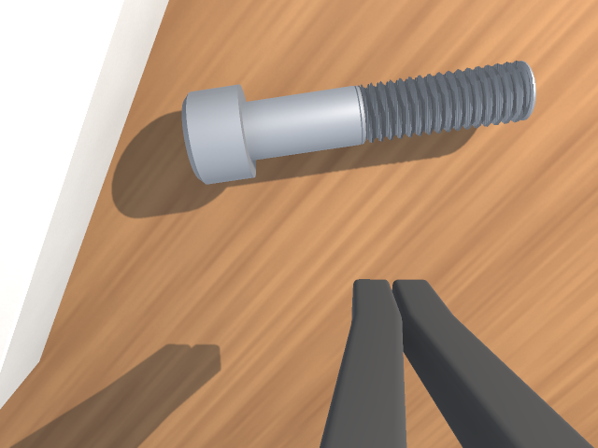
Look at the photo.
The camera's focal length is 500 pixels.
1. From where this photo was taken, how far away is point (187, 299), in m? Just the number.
0.205
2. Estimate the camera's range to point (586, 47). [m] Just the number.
0.175
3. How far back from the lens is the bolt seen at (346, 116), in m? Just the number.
0.157
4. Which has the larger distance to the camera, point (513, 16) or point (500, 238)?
point (500, 238)
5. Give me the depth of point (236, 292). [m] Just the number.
0.204
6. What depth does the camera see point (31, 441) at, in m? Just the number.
0.228
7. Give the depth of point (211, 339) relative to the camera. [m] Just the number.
0.211
